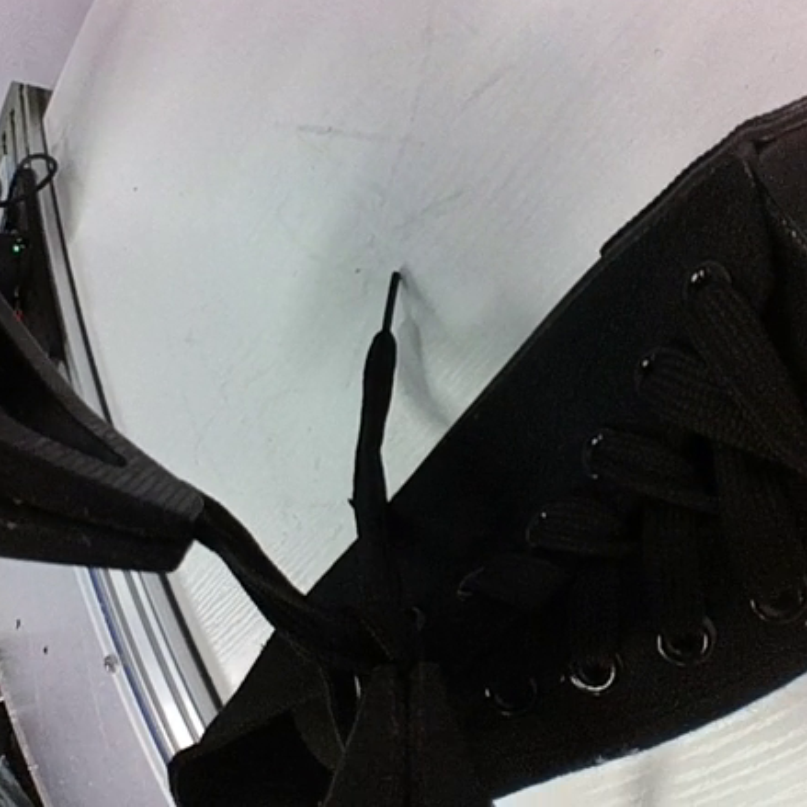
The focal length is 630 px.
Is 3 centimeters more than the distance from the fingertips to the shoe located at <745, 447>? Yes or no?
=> no
